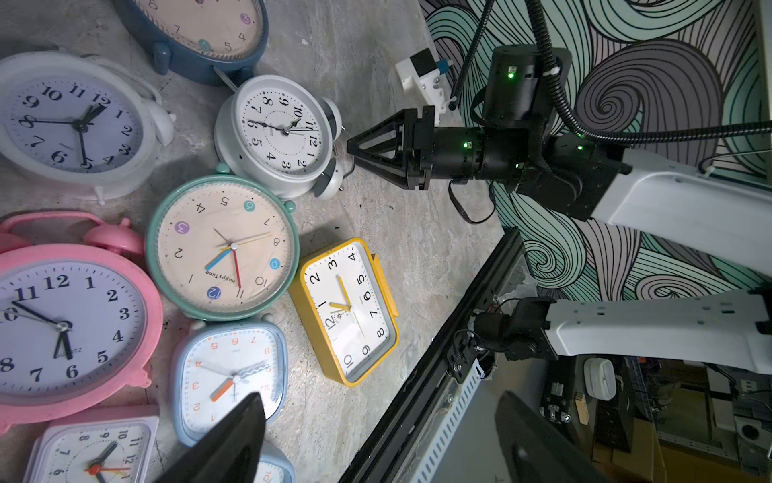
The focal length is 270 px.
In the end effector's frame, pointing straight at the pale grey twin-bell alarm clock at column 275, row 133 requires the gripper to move up.
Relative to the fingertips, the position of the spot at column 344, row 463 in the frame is lower.
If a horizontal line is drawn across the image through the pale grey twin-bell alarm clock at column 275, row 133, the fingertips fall below it.
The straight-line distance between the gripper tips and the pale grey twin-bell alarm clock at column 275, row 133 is 0.267 m.
